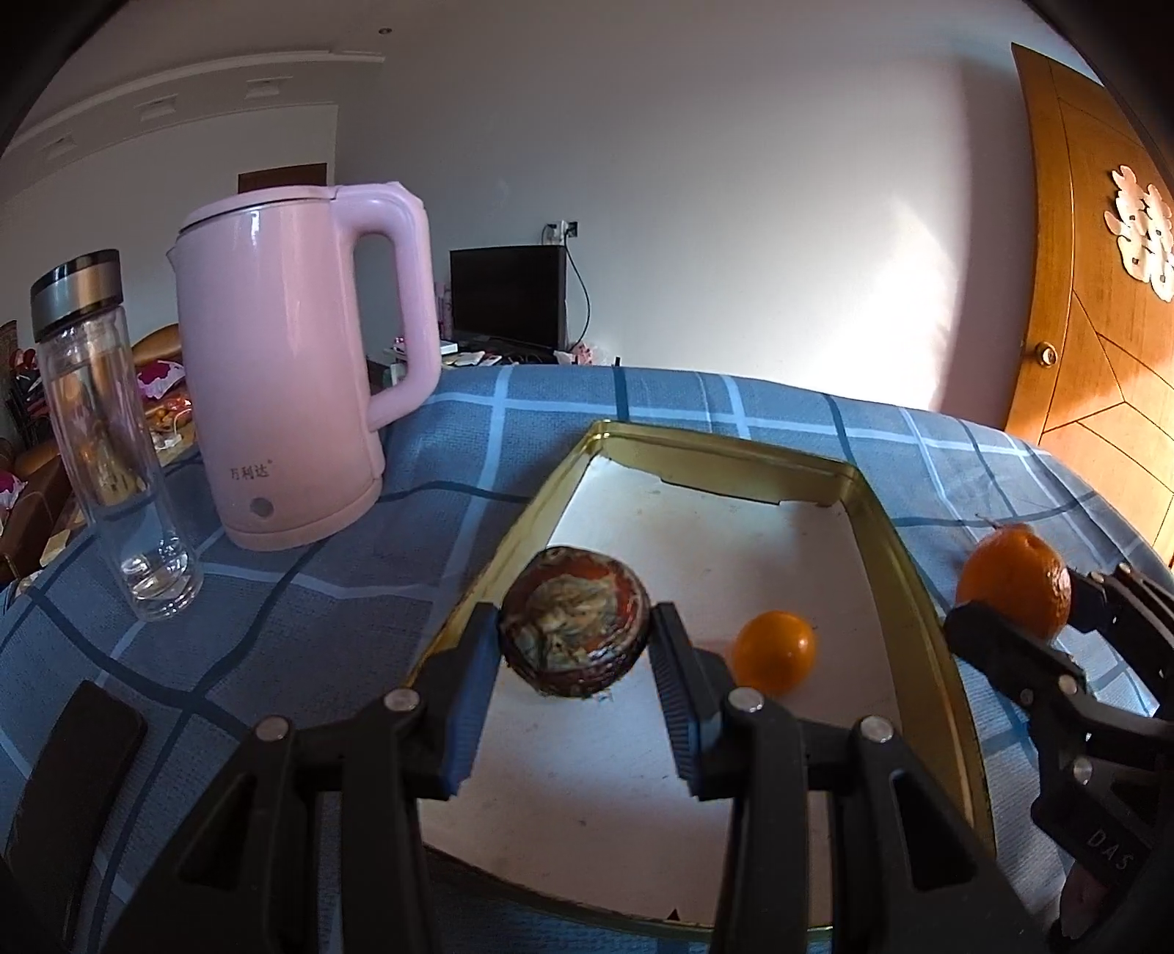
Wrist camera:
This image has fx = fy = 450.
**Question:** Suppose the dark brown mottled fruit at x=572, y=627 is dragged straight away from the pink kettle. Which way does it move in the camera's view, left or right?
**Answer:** Right

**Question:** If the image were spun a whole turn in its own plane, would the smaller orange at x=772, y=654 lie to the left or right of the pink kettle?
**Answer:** Right

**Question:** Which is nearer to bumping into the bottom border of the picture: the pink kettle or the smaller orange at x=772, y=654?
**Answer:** The smaller orange

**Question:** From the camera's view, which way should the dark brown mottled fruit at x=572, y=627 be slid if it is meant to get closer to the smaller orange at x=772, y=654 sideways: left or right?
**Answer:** Right

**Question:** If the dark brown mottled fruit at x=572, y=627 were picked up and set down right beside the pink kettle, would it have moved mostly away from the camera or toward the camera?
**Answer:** Away from the camera

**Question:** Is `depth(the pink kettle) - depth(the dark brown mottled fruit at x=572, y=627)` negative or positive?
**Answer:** Positive

